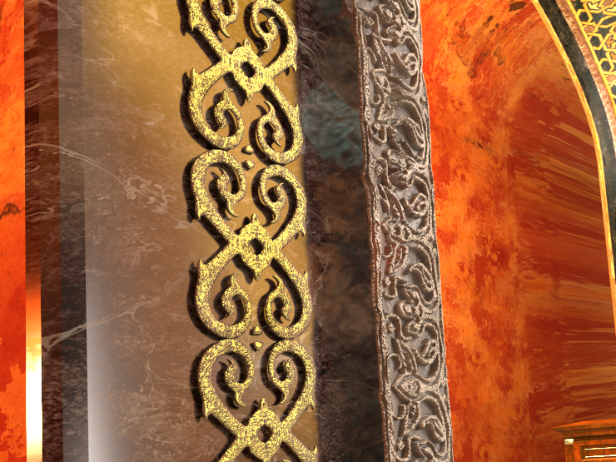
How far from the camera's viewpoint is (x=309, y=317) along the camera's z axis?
144 cm

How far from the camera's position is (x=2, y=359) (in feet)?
4.07

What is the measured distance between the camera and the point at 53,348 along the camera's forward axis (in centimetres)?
116

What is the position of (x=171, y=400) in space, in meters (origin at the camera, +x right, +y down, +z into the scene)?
(-0.21, 0.28, 1.24)

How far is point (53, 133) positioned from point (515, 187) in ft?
24.4

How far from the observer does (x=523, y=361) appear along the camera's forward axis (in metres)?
7.53

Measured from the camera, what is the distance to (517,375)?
740 cm

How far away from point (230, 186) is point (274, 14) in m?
0.40

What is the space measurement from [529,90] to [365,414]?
24.5 ft

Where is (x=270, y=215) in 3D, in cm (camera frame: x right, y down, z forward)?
(-7, -3, 146)

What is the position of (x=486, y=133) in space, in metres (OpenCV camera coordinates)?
(1.93, -1.12, 7.94)

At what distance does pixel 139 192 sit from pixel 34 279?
205 millimetres

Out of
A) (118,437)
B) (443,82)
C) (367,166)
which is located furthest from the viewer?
(443,82)

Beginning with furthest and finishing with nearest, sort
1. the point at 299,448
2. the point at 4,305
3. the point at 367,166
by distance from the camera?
the point at 367,166 → the point at 299,448 → the point at 4,305

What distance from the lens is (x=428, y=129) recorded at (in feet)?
5.52

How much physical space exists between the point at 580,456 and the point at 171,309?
4.01 metres

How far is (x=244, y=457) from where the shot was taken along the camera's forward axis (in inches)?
51.0

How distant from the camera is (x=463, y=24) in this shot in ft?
23.7

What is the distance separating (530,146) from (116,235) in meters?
7.93

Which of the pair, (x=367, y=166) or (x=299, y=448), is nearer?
(x=299, y=448)

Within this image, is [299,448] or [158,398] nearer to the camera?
[158,398]

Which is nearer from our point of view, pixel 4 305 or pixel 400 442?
pixel 4 305

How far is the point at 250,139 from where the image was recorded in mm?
1471
